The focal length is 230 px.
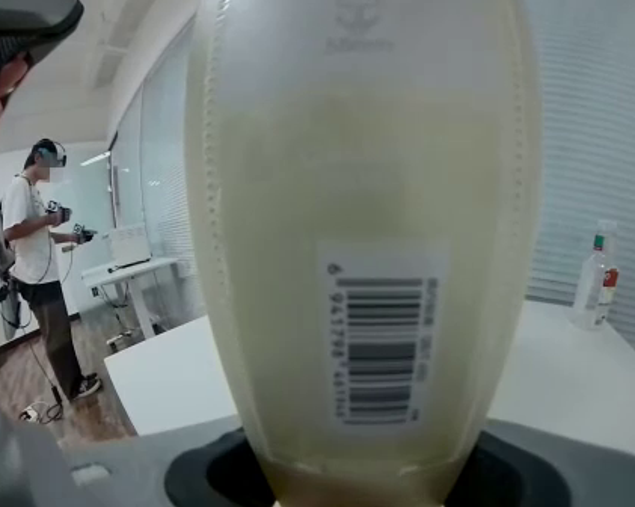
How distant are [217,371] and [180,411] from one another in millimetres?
73

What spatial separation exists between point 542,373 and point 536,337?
10.2cm

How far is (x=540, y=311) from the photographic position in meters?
0.338

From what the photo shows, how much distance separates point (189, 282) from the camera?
4.975ft

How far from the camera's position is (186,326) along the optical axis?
41.5 cm

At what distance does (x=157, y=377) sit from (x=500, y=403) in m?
0.453

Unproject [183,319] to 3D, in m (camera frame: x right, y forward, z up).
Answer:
(-1.148, 1.773, -0.506)

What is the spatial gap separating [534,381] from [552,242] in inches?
13.75

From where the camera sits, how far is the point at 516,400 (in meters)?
0.170

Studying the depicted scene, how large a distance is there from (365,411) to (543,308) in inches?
22.47

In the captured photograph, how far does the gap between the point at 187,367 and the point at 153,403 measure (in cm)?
7.4

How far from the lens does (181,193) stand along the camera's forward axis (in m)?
1.358

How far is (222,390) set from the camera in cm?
24.1

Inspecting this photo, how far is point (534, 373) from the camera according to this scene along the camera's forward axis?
0.647 ft

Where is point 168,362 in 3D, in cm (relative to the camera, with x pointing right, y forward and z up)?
(-23.6, 30.0, -15.5)

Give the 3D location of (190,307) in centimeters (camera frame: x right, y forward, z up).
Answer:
(-94.9, 158.9, -36.2)

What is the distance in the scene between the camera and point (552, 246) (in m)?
0.352

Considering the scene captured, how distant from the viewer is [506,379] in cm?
20.4
